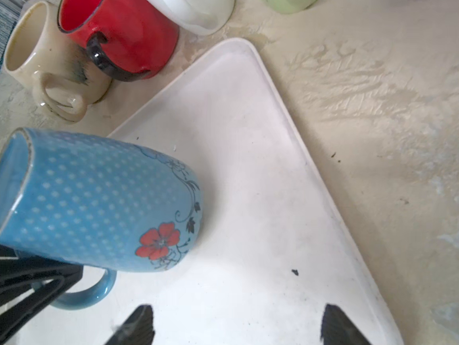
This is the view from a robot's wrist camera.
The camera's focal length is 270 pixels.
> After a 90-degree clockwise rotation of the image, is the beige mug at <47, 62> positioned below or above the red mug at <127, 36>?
above
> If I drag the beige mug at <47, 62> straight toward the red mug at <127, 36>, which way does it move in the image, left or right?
right
